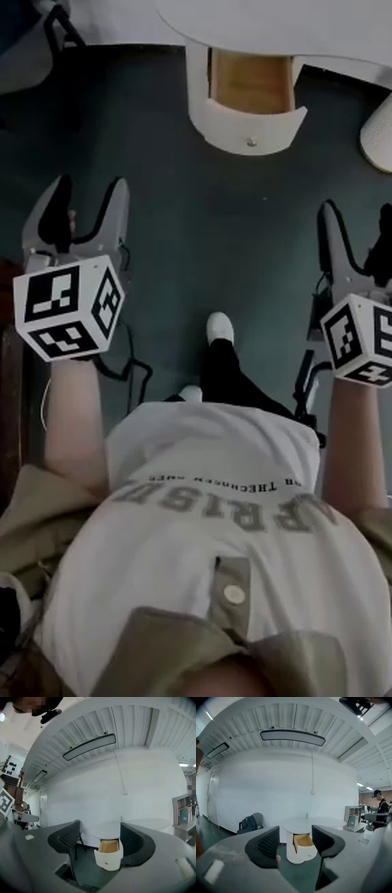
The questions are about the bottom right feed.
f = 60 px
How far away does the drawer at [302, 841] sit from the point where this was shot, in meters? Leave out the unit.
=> 0.687
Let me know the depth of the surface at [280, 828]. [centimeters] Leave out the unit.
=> 114.5
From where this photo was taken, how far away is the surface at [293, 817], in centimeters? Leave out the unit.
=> 116.2
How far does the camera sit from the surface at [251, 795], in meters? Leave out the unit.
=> 1.149
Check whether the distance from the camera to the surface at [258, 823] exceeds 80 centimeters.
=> yes
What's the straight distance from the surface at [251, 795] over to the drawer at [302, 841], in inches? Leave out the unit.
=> 53.4
